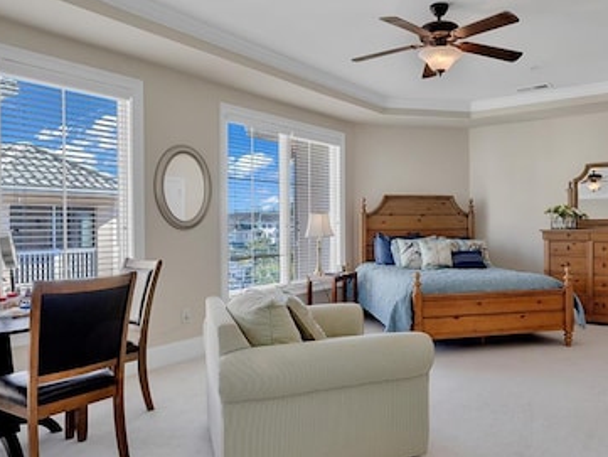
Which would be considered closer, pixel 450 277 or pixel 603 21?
pixel 603 21

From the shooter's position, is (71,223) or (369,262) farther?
(369,262)

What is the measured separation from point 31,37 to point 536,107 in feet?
16.8

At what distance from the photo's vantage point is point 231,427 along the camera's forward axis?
86.9 inches

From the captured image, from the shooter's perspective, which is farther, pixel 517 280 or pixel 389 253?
pixel 389 253

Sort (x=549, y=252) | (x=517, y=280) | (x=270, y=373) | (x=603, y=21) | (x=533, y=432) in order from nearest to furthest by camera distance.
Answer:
1. (x=270, y=373)
2. (x=533, y=432)
3. (x=603, y=21)
4. (x=517, y=280)
5. (x=549, y=252)

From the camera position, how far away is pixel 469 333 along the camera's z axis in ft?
14.7

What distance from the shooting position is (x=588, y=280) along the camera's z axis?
5.41m

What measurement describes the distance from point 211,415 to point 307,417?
0.70 m

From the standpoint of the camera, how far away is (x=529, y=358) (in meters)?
4.21

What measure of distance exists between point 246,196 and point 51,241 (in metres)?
1.95

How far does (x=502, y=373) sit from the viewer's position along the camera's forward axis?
3.83 metres

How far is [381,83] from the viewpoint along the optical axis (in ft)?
18.6

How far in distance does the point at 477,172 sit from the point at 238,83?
364 cm

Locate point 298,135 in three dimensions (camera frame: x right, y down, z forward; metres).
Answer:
(-0.03, -1.07, 6.00)

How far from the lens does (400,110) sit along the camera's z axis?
6.28 metres

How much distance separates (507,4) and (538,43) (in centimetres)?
93

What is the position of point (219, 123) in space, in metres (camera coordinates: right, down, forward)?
(-0.78, -1.01, 5.13)

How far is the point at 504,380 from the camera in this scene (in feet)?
12.0

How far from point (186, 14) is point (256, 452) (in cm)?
316

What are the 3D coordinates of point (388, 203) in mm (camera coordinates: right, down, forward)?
(1133, -334, 6673)

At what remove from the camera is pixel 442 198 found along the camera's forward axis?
22.3ft

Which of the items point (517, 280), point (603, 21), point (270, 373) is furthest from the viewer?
point (517, 280)
